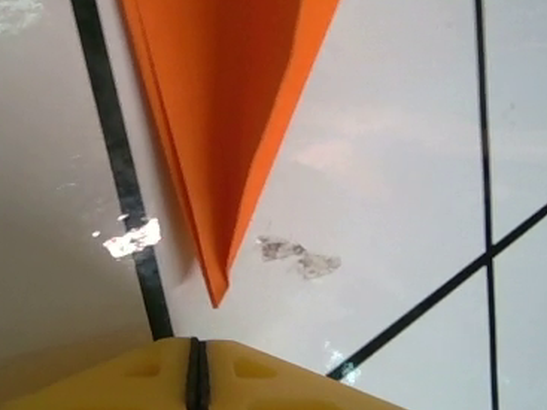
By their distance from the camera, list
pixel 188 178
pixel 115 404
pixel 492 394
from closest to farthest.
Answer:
pixel 115 404, pixel 188 178, pixel 492 394

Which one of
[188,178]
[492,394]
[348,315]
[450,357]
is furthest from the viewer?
[492,394]

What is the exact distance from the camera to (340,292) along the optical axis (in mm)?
128

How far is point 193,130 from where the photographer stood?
9.2cm

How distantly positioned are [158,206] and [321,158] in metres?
0.037

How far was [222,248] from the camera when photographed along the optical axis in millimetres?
99

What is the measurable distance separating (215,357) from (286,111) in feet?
0.143

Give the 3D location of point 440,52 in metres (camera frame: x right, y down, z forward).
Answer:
(0.037, -0.034, 0.136)

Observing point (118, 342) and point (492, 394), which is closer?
point (118, 342)

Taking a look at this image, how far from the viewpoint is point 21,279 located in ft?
0.258

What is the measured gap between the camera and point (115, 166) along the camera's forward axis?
85mm

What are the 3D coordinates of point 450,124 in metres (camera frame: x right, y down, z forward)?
(0.041, -0.019, 0.145)

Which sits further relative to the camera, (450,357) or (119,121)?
(450,357)

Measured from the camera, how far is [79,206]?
8.2 cm

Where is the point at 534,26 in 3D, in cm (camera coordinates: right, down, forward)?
(6.9, -4.8, 16.4)

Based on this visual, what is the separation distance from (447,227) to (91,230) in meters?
0.097

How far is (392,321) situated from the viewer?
0.144m

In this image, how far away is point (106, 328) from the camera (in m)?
0.090

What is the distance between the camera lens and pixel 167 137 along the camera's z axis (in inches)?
3.52

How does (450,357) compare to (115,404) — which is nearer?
(115,404)
